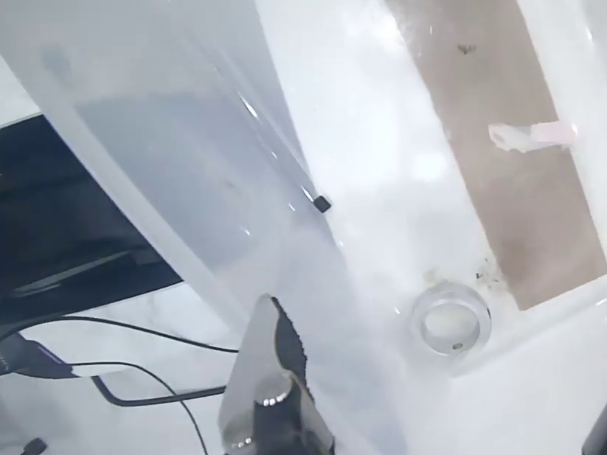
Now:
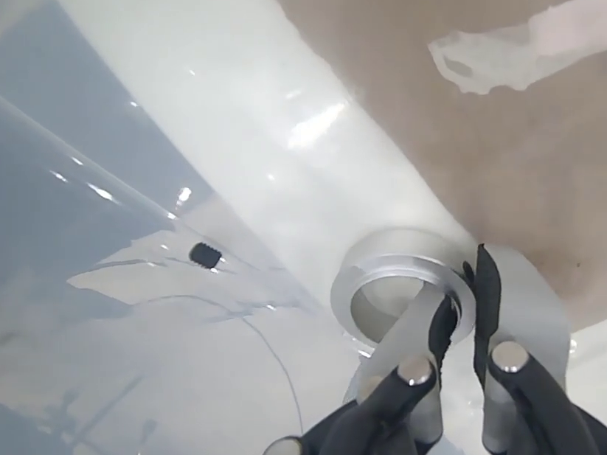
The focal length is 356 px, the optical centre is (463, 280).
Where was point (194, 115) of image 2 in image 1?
[351, 227]
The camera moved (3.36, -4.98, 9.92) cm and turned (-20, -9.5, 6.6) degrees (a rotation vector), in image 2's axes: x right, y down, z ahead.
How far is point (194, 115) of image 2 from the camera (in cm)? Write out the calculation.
Match in image 1: (351, 227)
Lens distortion: too large to triangulate
Depth ≈ 9.1 cm
